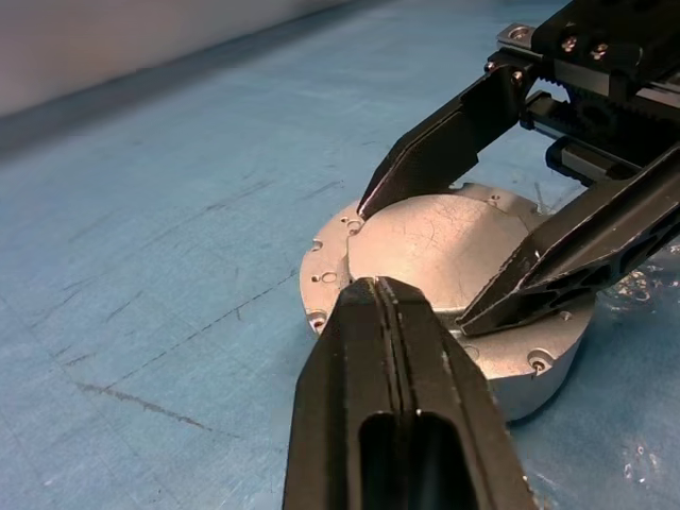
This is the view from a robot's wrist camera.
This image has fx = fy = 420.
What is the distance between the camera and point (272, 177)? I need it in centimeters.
27.7
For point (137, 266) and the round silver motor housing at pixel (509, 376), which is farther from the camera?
point (137, 266)
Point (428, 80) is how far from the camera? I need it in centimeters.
35.8
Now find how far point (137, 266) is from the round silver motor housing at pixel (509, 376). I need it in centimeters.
19.9
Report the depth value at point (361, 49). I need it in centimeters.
46.4
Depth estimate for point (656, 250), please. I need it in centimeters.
10.6
